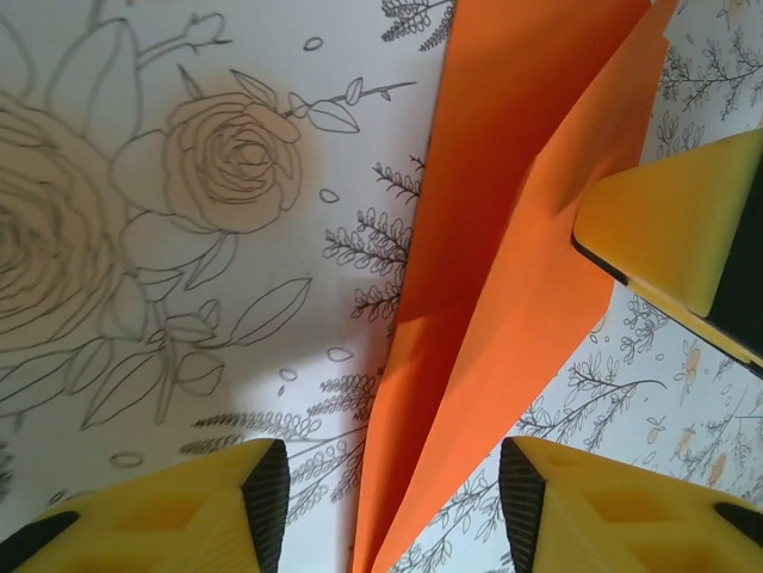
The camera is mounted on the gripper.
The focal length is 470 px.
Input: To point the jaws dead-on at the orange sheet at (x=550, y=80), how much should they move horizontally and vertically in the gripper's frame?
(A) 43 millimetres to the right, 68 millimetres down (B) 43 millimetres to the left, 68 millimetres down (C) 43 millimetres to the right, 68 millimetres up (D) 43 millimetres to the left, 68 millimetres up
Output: C
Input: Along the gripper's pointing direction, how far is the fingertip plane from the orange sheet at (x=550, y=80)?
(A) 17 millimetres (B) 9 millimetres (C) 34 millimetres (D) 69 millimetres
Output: D
